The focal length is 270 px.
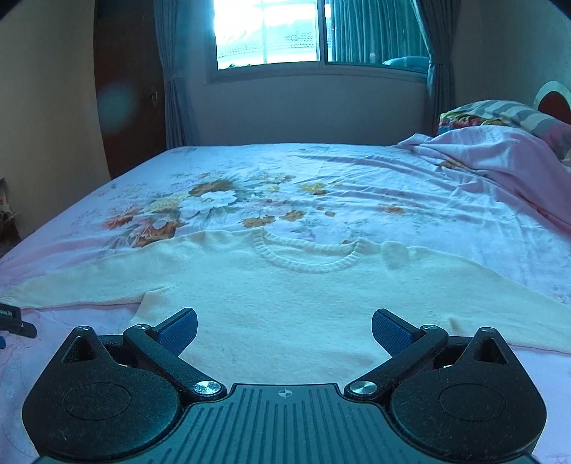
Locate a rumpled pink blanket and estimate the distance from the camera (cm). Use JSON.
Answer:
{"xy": [500, 160], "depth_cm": 53.5}

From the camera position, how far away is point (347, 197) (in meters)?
0.567

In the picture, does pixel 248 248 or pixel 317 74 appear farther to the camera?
pixel 317 74

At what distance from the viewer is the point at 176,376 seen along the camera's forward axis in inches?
2.37

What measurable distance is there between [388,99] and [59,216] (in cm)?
192.9

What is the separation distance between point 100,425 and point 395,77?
203.7cm

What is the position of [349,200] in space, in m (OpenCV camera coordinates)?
(0.137, -0.098, 0.549)

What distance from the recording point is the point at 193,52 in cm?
155.2

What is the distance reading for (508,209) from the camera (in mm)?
483

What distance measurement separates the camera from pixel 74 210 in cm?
64.1

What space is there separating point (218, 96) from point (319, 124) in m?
0.781

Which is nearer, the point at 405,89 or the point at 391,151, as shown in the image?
the point at 391,151

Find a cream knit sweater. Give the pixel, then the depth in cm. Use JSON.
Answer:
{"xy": [285, 285], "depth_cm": 33.0}

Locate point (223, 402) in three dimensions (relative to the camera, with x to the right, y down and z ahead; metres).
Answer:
(-0.014, 0.035, 0.052)

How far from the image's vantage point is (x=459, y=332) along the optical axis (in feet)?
0.778

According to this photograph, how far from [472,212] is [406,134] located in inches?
55.51

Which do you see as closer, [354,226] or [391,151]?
[354,226]

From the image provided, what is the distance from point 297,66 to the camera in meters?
1.561

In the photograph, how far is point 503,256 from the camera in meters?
0.343
